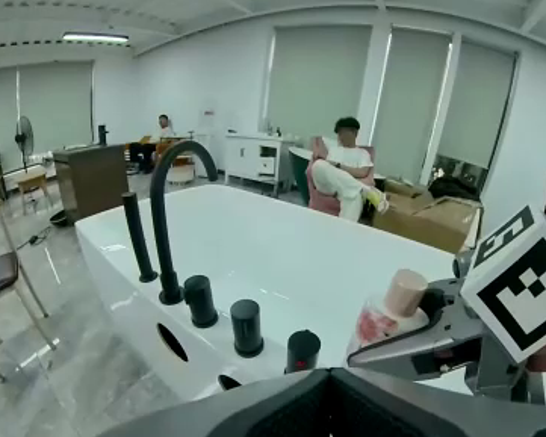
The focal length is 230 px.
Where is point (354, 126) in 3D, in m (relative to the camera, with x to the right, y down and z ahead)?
(0.730, -0.891, 2.032)

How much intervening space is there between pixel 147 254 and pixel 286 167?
3.092 m

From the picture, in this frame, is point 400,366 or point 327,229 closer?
point 400,366

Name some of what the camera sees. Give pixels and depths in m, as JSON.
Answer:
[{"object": "bottle", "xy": [389, 316], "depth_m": 0.159}]

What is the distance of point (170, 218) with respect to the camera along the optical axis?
1078 millimetres

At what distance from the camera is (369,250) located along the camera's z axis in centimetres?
85.2

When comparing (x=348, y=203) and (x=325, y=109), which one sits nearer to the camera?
(x=348, y=203)

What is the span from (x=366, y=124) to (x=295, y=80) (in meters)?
1.279

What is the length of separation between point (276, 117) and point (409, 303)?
150.62 inches

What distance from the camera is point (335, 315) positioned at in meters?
0.945

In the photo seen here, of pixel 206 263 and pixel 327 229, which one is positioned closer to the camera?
pixel 327 229

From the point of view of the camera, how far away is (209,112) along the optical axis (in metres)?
3.757

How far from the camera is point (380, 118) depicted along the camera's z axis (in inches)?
110.79

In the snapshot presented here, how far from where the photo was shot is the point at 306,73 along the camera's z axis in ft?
10.381

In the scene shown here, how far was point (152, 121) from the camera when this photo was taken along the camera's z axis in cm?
495.9

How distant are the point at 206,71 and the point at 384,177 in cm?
360.3

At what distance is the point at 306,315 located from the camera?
3.221 feet

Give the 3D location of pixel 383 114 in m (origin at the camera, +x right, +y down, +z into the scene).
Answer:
(1.404, -1.458, 2.776)
